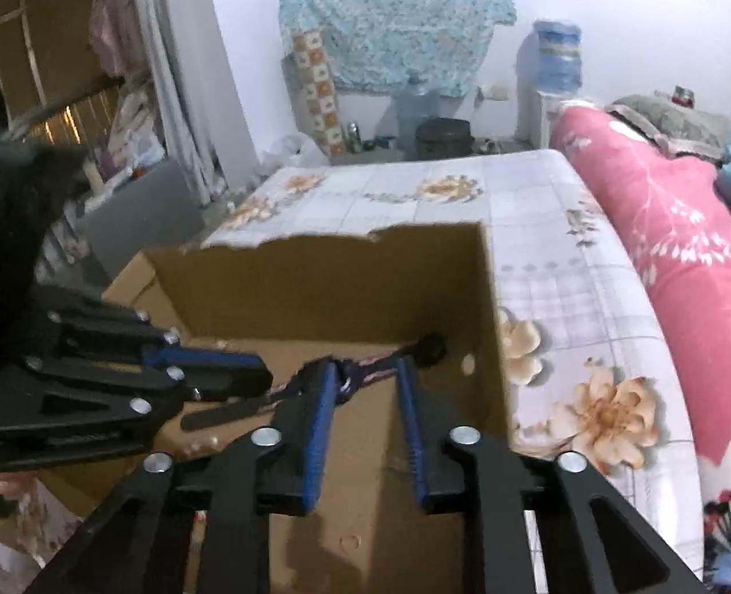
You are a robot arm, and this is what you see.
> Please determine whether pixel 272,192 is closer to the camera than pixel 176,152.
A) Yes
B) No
A
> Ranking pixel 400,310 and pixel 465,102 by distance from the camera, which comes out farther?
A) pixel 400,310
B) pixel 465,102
B
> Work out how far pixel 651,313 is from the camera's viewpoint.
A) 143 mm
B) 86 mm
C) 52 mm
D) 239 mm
D
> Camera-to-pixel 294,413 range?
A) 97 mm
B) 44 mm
A
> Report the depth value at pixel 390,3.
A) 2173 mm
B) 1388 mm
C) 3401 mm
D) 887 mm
B
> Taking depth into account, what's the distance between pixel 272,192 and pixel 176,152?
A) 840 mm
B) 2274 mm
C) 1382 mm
C
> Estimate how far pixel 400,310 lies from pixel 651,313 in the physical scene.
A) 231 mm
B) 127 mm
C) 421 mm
A
